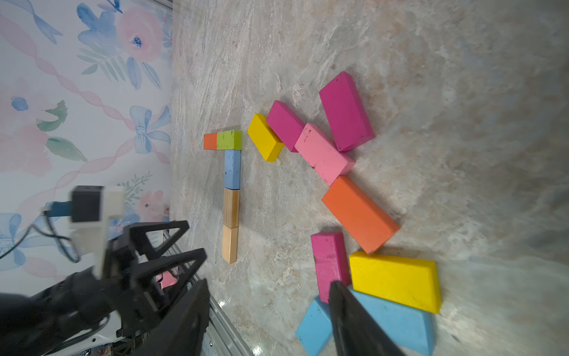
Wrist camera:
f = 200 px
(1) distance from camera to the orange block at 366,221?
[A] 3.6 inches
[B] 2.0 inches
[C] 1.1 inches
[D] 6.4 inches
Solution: D
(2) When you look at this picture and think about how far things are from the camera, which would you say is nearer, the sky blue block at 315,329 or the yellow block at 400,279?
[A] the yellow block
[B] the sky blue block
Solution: A
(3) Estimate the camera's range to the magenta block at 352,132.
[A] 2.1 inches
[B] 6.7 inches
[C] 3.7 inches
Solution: B
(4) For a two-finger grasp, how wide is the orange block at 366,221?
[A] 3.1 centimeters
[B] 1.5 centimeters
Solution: A
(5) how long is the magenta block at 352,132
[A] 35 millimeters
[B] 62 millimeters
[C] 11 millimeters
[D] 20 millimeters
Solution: B
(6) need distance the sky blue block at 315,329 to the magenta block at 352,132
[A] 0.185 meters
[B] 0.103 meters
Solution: A
